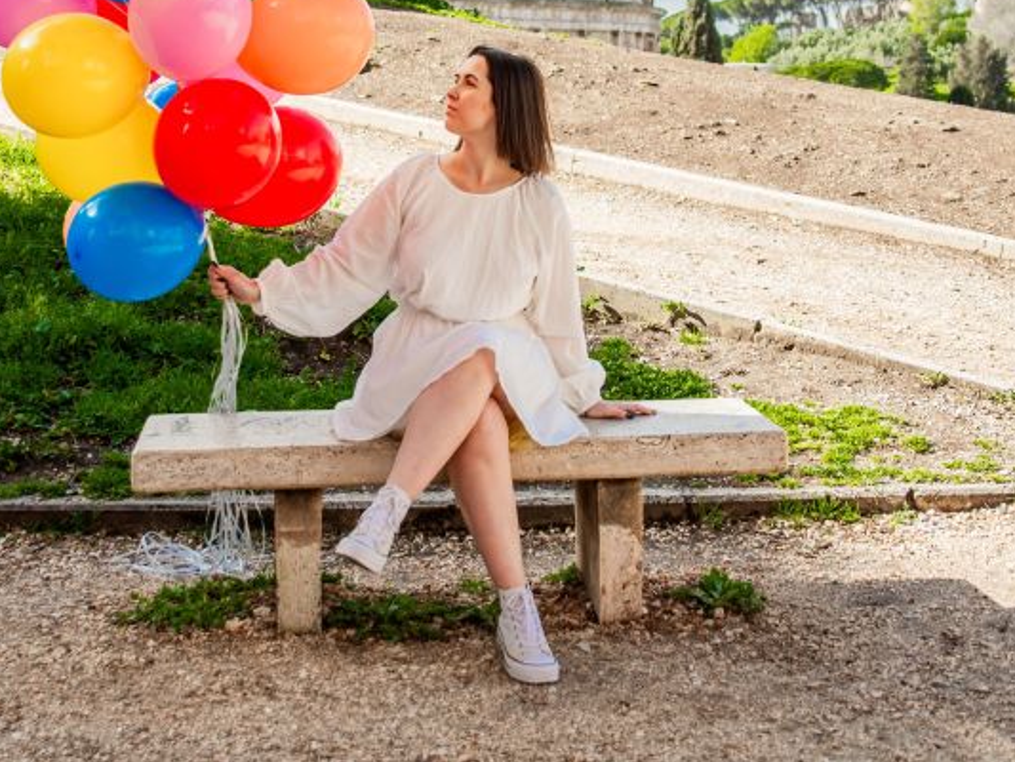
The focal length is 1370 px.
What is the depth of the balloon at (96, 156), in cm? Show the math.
Endpoints: (35, 157), (159, 114)
Physical size ~ 35.8 cm
Size in the image = sqrt((159 - 35)**2 + (157 - 114)**2) = 131 px
Depth = focal length * physical size / size in the image = 1370 * 35.8 / 131 = 374.4 cm
